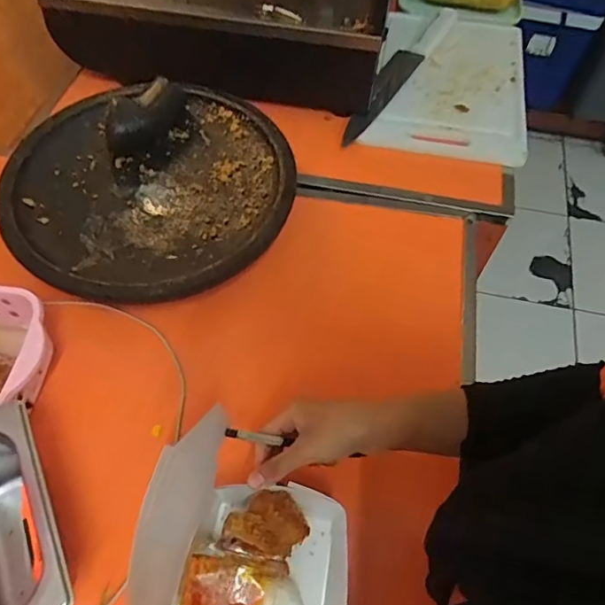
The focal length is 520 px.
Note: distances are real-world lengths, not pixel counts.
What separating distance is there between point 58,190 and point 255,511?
46.1 cm

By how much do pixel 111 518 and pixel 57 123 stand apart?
493mm

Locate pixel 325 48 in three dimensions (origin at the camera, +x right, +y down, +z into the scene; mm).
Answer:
(31, -339, 708)

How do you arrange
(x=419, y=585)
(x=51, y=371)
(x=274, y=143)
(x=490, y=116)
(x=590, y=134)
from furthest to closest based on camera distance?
(x=590, y=134) → (x=490, y=116) → (x=274, y=143) → (x=51, y=371) → (x=419, y=585)

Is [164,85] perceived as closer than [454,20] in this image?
Yes

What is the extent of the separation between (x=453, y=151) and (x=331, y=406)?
0.472 m

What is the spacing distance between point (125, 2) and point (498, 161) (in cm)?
55.7

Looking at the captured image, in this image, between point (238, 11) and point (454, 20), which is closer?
point (238, 11)

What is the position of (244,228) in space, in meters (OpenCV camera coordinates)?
(-0.069, -0.085, 0.610)

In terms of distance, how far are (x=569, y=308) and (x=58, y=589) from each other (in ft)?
5.231

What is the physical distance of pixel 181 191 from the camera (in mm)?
657

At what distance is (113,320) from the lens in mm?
627

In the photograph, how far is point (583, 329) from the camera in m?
1.596

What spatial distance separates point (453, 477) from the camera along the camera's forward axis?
442mm

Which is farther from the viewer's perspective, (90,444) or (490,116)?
(490,116)

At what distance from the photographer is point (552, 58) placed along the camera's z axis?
1691 mm

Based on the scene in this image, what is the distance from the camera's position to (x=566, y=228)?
1.755 meters

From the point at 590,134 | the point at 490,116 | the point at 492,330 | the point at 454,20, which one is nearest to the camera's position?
the point at 490,116

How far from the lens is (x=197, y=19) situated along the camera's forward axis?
69.8cm

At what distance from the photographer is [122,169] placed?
0.669 metres

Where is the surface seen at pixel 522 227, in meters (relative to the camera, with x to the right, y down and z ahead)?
(0.729, -0.248, 1.729)

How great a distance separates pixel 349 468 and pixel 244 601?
5.39 inches

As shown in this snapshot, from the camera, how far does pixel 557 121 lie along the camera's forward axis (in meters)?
1.880
